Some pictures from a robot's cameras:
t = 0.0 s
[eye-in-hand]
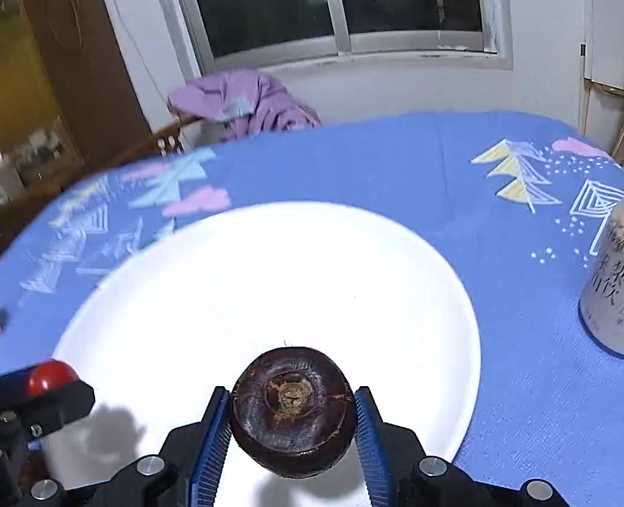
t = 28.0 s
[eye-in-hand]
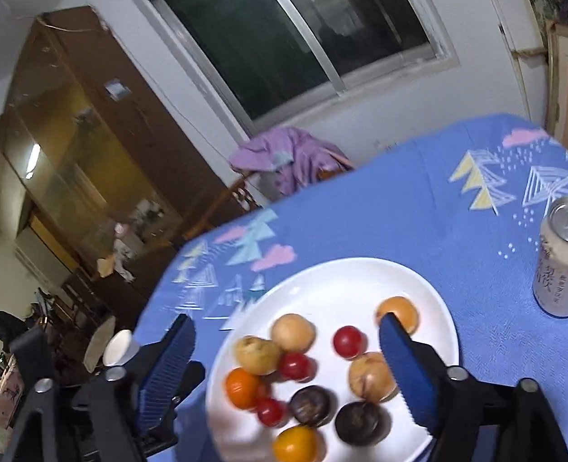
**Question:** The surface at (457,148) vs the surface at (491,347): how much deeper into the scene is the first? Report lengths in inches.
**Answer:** About 8 inches further away.

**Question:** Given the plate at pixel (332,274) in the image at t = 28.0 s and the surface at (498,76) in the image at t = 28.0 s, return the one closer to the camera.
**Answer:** It's the plate at pixel (332,274) in the image at t = 28.0 s.

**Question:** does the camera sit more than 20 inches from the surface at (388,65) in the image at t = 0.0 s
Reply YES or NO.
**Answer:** YES

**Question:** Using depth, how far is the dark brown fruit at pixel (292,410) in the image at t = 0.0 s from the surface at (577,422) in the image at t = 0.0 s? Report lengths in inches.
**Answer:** It's about 6 inches.

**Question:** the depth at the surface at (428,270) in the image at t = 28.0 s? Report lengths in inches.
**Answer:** That's 11 inches.

